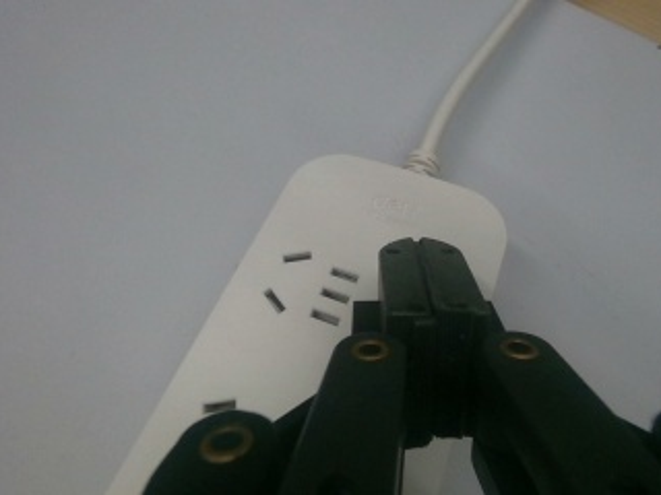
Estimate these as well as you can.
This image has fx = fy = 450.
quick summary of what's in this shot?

A black two-jaw gripper is over a white power strip with its cord, lying on a pale bluish-grey surface.

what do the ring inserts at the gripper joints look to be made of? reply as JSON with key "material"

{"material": "brass-coloured metal"}

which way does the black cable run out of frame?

cable's white, runs out the top

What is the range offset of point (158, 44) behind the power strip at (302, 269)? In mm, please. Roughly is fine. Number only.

104

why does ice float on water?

Ice is less dense than liquid water because water expands as it freezes.

